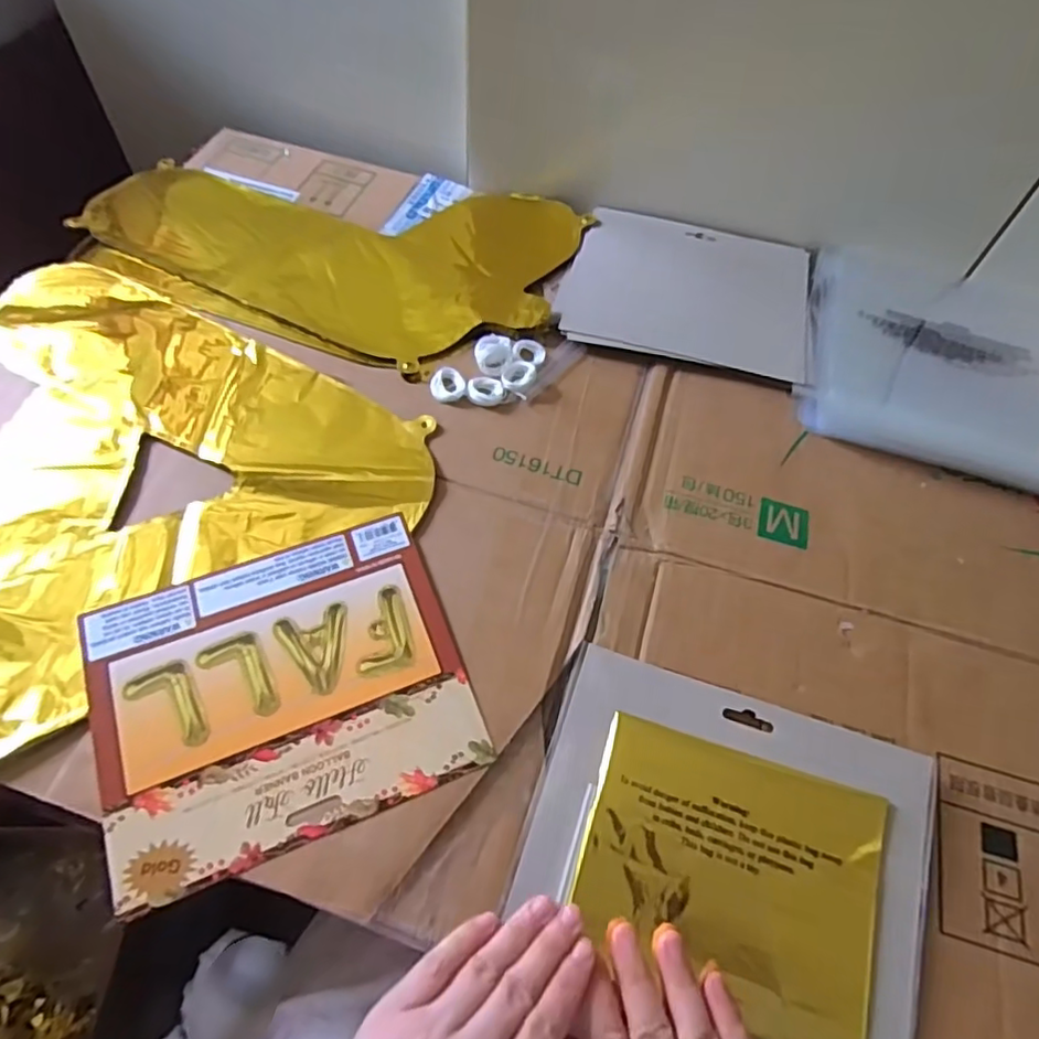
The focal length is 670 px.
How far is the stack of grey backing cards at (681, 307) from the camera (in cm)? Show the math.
Edge pixels: (560, 280), (807, 329)
Actual size ≈ 21.2 cm
Size in pixels = √((807 − 560)² + (329 − 280)²) = 252 px
Depth = focal length × actual size / size in pixels = 670 × 21.2 / 252 = 56.4 cm
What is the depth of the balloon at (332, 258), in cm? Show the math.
Edge pixels: (70, 219), (568, 262)
Actual size ≈ 43.5 cm
Size in pixels = √((568 − 70)² + (262 − 219)²) = 500 px
Depth = focal length × actual size / size in pixels = 670 × 43.5 / 500 = 58.3 cm
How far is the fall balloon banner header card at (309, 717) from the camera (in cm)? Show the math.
Edge pixels: (96, 776), (460, 654)
Actual size ≈ 21.3 cm
Size in pixels = √((460 − 96)² + (776 − 654)²) = 384 px
Depth = focal length × actual size / size in pixels = 670 × 21.3 / 384 = 37.2 cm
